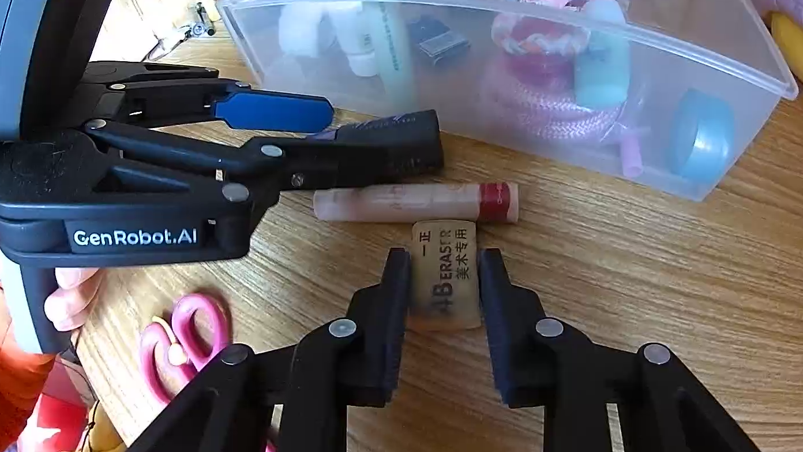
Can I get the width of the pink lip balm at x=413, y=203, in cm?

A gripper closing on the pink lip balm at x=413, y=203 needs an opening of about 1.5 cm.

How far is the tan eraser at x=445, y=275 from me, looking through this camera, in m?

From where the picture was taken, the tan eraser at x=445, y=275 is about 0.119 m away.

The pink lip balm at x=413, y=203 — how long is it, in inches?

The span of the pink lip balm at x=413, y=203 along its longest direction is 3.2 in.

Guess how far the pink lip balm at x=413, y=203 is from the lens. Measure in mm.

The distance between the lens and the pink lip balm at x=413, y=203 is 135 mm.

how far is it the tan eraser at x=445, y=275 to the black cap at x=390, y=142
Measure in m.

In the real scene, the tan eraser at x=445, y=275 and the black cap at x=390, y=142 are separated by 0.056 m, point to point.

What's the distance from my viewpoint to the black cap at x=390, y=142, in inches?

The depth of the black cap at x=390, y=142 is 5.5 in.

